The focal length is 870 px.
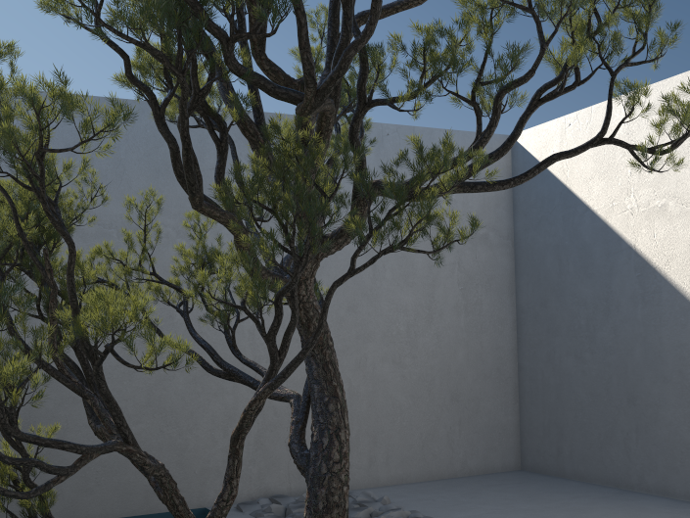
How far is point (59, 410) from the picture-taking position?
214 inches

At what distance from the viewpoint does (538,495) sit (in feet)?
19.2

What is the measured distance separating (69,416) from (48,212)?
3583mm

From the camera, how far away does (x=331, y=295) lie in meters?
2.48

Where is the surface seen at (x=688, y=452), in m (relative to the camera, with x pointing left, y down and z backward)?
(-2.22, 1.25, -5.51)

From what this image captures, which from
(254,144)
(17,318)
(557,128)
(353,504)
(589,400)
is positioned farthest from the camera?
(557,128)

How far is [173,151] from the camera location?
2705 millimetres

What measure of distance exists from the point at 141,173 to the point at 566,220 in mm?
3142

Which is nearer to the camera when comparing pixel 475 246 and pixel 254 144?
pixel 254 144

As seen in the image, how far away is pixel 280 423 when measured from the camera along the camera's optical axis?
6.10m

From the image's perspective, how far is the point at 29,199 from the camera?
2.66m

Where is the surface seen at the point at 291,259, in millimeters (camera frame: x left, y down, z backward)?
(213, 5, -3436)

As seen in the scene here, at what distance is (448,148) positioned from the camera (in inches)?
91.7

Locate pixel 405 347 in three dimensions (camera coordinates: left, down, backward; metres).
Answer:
(-0.47, 0.68, -6.62)

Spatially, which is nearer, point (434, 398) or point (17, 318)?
point (17, 318)

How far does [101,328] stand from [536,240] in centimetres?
527

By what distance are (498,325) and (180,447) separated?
2785mm

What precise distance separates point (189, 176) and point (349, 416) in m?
4.07

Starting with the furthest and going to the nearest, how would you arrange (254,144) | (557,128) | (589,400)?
(557,128)
(589,400)
(254,144)

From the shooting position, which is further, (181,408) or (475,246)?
(475,246)

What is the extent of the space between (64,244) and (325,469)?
322 cm

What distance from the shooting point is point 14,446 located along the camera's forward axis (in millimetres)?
2726

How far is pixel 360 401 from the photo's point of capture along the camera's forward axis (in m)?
6.40
